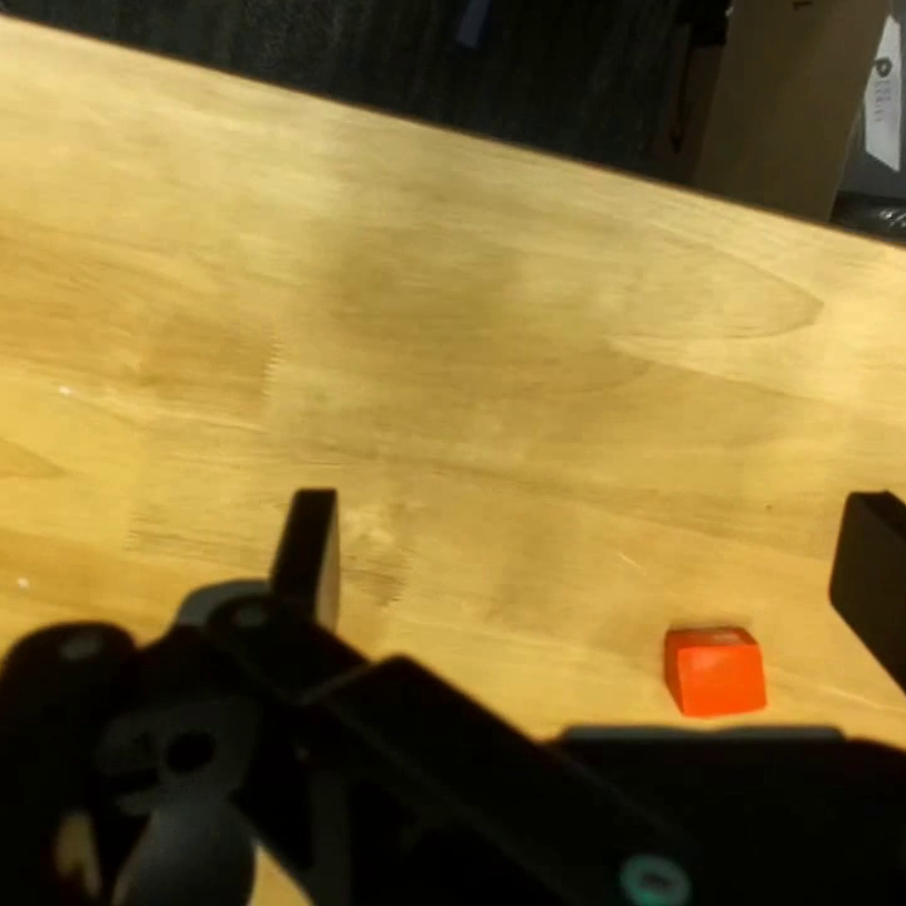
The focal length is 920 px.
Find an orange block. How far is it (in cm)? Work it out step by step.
Location: (709, 656)
Edges: (664, 674), (761, 669)
Size in the image = sqrt((761 - 664)**2 + (674 - 669)**2) = 97 px
Real size ~ 4.6 cm
Distance from the camera = focal length * real size / size in the image = 920 * 4.6 / 97 = 43.6 cm
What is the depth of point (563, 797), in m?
0.075
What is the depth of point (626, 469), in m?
0.429
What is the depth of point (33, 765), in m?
0.087
